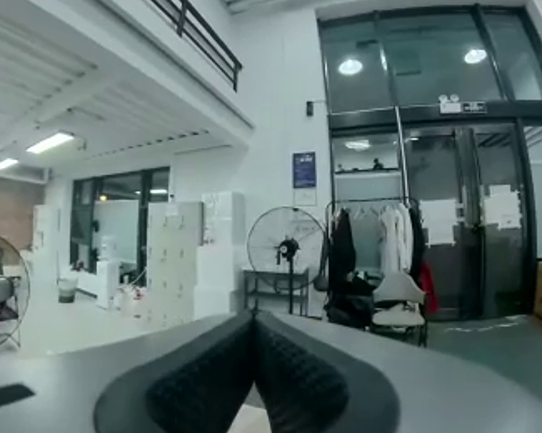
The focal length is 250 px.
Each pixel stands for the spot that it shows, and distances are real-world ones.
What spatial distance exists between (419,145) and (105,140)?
4854 mm

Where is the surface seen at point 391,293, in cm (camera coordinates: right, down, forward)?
(120.1, 79.0, 239.1)

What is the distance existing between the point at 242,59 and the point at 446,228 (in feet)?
12.617

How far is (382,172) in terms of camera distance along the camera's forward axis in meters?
3.152

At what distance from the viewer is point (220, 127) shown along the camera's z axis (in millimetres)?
2718

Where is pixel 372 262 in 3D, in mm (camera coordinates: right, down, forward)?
(1296, 598, 3119)

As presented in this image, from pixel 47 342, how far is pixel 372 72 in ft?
18.728

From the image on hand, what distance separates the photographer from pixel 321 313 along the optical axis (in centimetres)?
305.0

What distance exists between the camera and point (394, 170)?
310.6 cm

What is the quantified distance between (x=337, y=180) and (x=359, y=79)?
5.211 feet

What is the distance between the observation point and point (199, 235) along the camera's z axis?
315.4 centimetres

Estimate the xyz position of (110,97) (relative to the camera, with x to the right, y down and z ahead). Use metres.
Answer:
(-1.799, -1.314, 2.311)

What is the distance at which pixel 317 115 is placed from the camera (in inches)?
123.78

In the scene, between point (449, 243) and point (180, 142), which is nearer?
point (449, 243)

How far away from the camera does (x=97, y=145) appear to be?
3870 millimetres

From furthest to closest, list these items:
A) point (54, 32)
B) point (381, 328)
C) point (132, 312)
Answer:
point (132, 312) → point (381, 328) → point (54, 32)

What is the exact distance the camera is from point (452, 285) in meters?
2.874

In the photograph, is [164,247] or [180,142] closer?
[164,247]

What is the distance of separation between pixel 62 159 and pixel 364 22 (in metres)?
6.388

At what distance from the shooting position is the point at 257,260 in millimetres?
3307

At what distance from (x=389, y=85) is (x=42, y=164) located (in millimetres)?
7212

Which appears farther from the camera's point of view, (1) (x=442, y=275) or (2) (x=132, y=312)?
(2) (x=132, y=312)

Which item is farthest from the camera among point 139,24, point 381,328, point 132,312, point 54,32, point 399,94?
point 132,312
